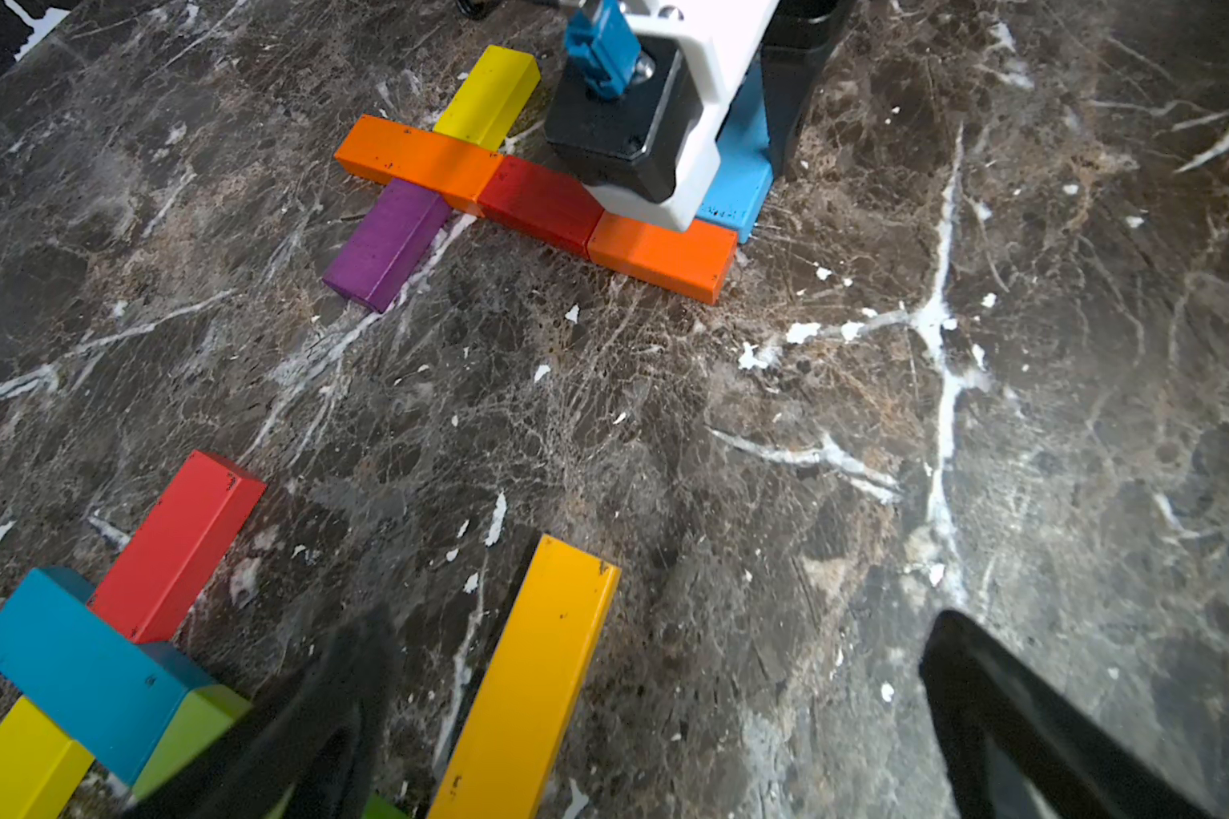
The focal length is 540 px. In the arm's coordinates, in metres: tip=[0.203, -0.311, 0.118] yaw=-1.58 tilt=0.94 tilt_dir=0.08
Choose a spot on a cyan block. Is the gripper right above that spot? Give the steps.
Cyan block: at (109, 687)
Where the gripper would land: (685, 627)
Gap right in the picture ≈ -0.201 m
Gap up in the picture ≈ -0.017 m
Picture right, in the arm's axes = (cos(yaw), sin(yaw)) = (cos(-1.58), sin(-1.58)) = (-0.009, -1.000)
Picture up, in the arm's axes = (-sin(yaw), cos(yaw)) = (1.000, -0.009)
Move = gap right × picture right + gap up × picture up = -0.201 × (-0.009, -1.000) + (-0.017) × (1.000, -0.009) = (-0.015, 0.201) m
Goal = tip + move = (0.203, -0.311) + (-0.015, 0.201) = (0.188, -0.110) m
Distance to move = √((-0.015)² + 0.201²) = 0.202 m
Lined up (within 0.02 m)? 0.202 ≥ 0.02, so no
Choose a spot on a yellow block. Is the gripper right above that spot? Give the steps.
Yellow block: at (520, 713)
Where the gripper would land: (685, 627)
Gap right in the picture ≈ -0.052 m
Gap up in the picture ≈ -0.022 m
Picture right, in the arm's axes = (cos(yaw), sin(yaw)) = (cos(-1.58), sin(-1.58)) = (-0.009, -1.000)
Picture up, in the arm's axes = (-sin(yaw), cos(yaw)) = (1.000, -0.009)
Move = gap right × picture right + gap up × picture up = -0.052 × (-0.009, -1.000) + (-0.022) × (1.000, -0.009) = (-0.022, 0.052) m
Goal = tip + move = (0.203, -0.311) + (-0.022, 0.052) = (0.181, -0.259) m
Distance to move = √((-0.022)² + 0.052²) = 0.056 m
Lined up (within 0.02 m)? 0.056 ≥ 0.02, so no
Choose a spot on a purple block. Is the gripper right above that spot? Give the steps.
Purple block: at (370, 269)
Where the gripper would land: (685, 627)
Gap right in the picture ≈ -0.137 m
Gap up in the picture ≈ 0.137 m
Picture right, in the arm's axes = (cos(yaw), sin(yaw)) = (cos(-1.58), sin(-1.58)) = (-0.009, -1.000)
Picture up, in the arm's axes = (-sin(yaw), cos(yaw)) = (1.000, -0.009)
Move = gap right × picture right + gap up × picture up = -0.137 × (-0.009, -1.000) + 0.137 × (1.000, -0.009) = (0.138, 0.136) m
Goal = tip + move = (0.203, -0.311) + (0.138, 0.136) = (0.341, -0.175) m
Distance to move = √(0.138² + 0.136²) = 0.194 m
Lined up (within 0.02 m)? 0.194 ≥ 0.02, so no
